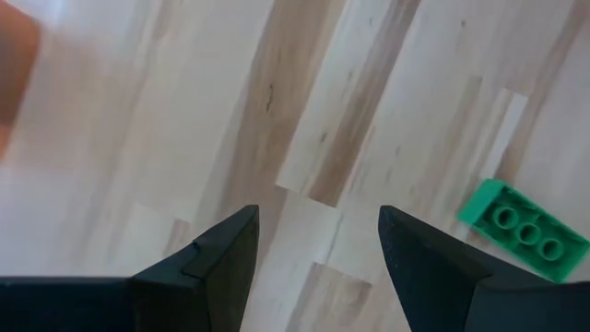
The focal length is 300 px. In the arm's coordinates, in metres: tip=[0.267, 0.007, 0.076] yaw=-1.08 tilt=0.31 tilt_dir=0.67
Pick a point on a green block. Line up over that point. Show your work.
Green block: pixel (499, 211)
Where the gripper would land: (321, 191)
Error right in the image ~ 0.104 m
Error up in the image ~ -0.009 m
Image right, in the arm's axes = (cos(yaw), sin(yaw)) = (cos(-1.08), sin(-1.08)) = (0.471, -0.882)
Image up, in the arm's axes = (-sin(yaw), cos(yaw)) = (0.882, 0.471)
Move = error right * image right + error up * image up = 0.104 * (0.471, -0.882) + (-0.009) * (0.882, 0.471) = (0.041, -0.096) m
New position = tip + move = (0.267, 0.007) + (0.041, -0.096) = (0.308, -0.089) m
Distance to move = sqrt(0.041**2 + (-0.096)**2) = 0.104 m
Lined up before the move (within 0.02 m)? 0.104 >= 0.02, so no
